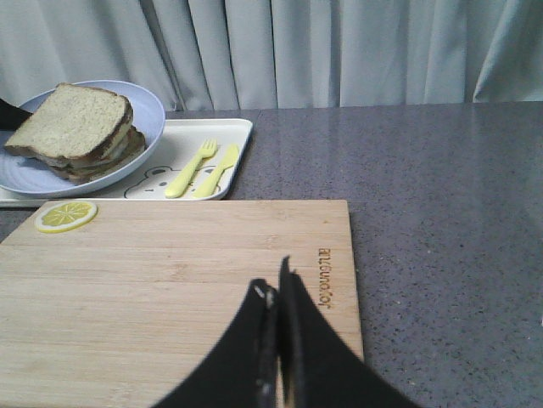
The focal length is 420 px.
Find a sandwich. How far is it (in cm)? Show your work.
Position in the image: (80, 132)
Edges: (51, 170), (121, 95)
Size in the image = sqrt((121 - 51)**2 + (170 - 95)**2) = 103 px
Physical size ~ 12.2 cm
Depth = focal length * physical size / size in the image = 420 * 12.2 / 103 = 49.7 cm
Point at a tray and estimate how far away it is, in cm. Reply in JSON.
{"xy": [183, 136], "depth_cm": 66.4}
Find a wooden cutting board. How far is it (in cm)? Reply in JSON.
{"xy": [115, 303], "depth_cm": 31.8}
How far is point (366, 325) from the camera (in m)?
0.30
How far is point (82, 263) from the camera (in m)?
0.36
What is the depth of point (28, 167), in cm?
55.3
